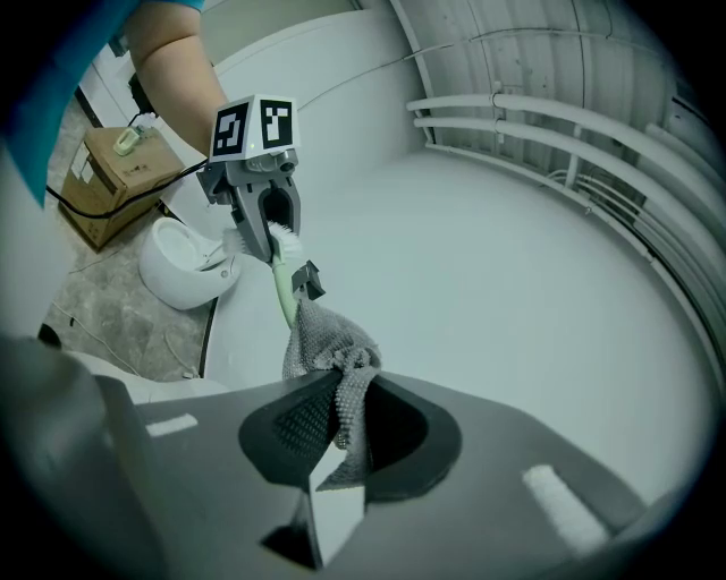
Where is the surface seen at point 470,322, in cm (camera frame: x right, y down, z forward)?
(37.1, 11.4, 51.7)

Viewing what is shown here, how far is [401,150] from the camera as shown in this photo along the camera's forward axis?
1.446m

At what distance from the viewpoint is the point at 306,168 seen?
51.10 inches

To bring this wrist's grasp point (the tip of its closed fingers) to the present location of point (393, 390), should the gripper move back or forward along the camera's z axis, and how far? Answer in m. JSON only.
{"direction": "back", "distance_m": 0.028}

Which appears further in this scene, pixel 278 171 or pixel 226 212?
pixel 226 212

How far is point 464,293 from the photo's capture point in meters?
0.575

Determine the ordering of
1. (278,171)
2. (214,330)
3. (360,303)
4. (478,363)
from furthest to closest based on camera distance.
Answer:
(214,330) → (360,303) → (478,363) → (278,171)

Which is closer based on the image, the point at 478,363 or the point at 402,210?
the point at 478,363

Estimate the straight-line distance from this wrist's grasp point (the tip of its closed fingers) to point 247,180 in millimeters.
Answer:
216

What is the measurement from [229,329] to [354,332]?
122.4 centimetres

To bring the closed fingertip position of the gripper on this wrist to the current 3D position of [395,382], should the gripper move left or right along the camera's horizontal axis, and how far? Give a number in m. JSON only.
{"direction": "right", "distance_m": 0.026}

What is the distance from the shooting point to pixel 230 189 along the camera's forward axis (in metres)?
0.159

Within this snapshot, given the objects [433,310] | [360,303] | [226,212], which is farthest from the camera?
[226,212]

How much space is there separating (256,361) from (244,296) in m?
0.554

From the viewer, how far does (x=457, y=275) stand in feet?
2.042

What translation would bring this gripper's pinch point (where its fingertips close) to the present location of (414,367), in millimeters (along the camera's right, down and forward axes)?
(181, 202, 403)

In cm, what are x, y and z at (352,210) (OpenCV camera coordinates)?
(-5.9, -57.2, 118.2)

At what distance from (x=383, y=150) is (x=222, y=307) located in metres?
2.007

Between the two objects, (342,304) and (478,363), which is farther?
(342,304)

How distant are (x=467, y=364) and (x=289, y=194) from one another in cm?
61.3

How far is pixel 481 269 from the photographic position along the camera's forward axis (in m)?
0.595

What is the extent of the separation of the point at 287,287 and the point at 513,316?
66.4 cm

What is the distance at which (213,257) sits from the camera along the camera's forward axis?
901 mm

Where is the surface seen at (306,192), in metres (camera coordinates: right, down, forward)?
(-0.497, -0.900, 1.435)

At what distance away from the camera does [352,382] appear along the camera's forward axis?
0.093m

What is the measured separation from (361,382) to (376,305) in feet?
1.981

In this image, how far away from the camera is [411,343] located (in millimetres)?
556
